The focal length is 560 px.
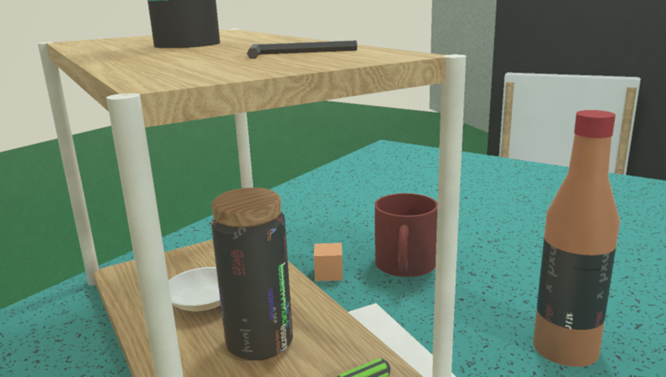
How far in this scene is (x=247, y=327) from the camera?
49.2cm

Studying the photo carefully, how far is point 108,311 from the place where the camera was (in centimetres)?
60.2

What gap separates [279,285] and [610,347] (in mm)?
327

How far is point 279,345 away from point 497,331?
0.226 m

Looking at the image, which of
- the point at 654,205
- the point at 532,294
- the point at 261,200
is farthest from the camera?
the point at 654,205

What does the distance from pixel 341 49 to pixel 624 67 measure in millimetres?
1758

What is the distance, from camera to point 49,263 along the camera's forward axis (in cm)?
257.0

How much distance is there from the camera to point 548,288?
507 mm

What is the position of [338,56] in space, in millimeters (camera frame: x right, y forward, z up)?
(4, 388, 92)

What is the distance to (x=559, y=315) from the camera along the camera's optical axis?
50.4 cm

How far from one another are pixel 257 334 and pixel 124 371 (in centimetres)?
14.4

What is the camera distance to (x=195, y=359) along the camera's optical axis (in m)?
0.516

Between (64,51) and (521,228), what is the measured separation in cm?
62.3

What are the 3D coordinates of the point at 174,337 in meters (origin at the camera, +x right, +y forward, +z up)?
(-0.090, 0.315, -0.084)

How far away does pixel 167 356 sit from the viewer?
313 millimetres

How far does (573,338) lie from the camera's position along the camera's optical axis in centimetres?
50.5

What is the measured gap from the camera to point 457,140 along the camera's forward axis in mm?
383

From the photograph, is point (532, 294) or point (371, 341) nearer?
point (371, 341)

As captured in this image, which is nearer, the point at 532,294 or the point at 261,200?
the point at 261,200

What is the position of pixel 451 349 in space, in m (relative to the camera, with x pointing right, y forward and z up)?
(0.094, 0.444, -0.129)

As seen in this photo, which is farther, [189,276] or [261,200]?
[189,276]

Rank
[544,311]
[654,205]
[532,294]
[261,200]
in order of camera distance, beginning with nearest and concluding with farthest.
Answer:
1. [261,200]
2. [544,311]
3. [532,294]
4. [654,205]

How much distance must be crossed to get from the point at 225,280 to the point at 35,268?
7.937 feet
